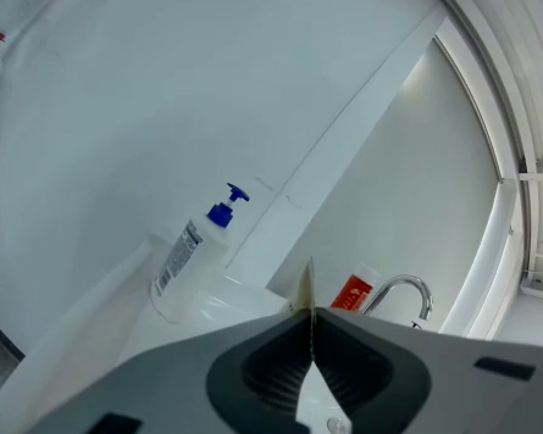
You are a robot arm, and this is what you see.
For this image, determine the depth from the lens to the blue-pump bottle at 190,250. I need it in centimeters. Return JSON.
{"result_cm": 22.4}
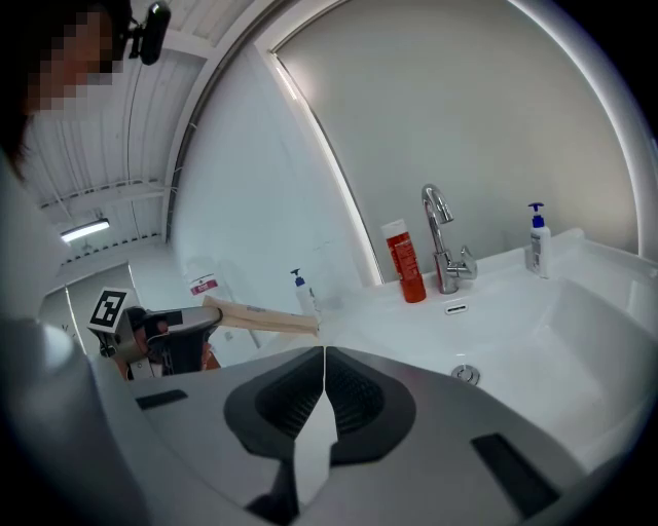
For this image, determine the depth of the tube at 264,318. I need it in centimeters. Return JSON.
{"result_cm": 23.7}
